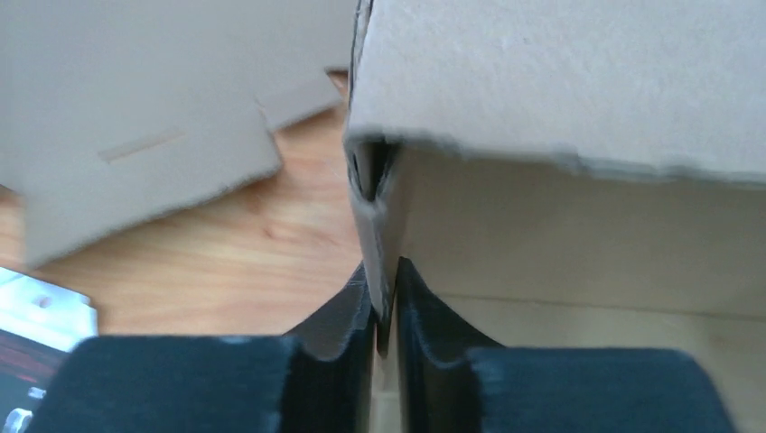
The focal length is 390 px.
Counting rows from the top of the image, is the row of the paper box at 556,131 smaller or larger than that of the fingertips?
smaller
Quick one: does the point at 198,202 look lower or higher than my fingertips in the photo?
higher
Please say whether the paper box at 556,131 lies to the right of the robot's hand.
yep
